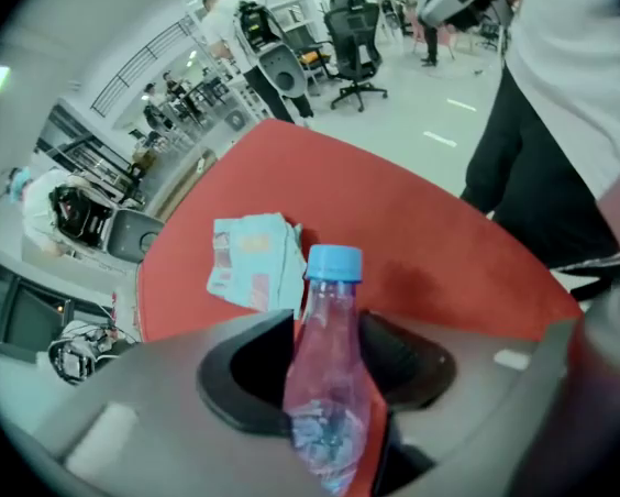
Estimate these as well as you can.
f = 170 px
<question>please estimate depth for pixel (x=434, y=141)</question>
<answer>About 94.4 cm.</answer>
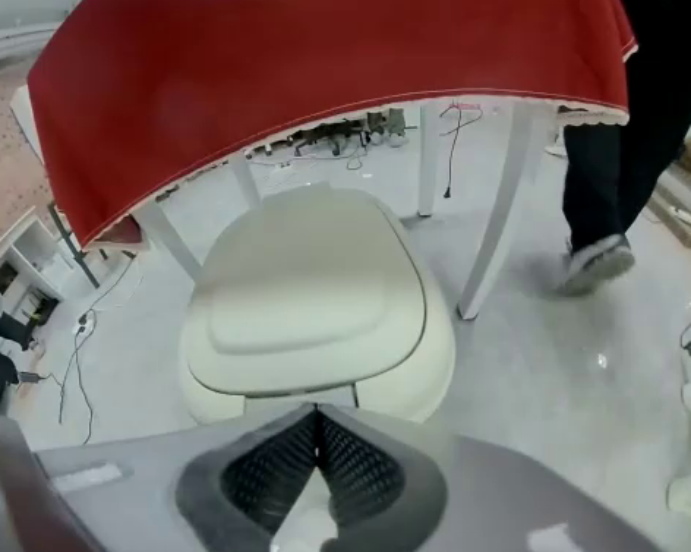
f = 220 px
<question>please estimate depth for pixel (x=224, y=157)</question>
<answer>About 24.1 cm.</answer>
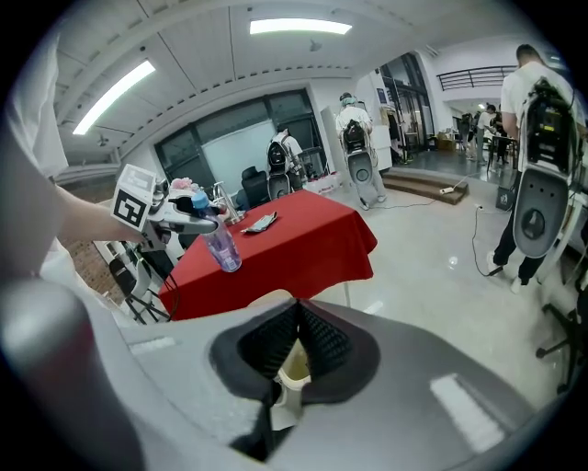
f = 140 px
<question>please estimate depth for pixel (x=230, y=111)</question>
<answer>About 222.8 cm.</answer>
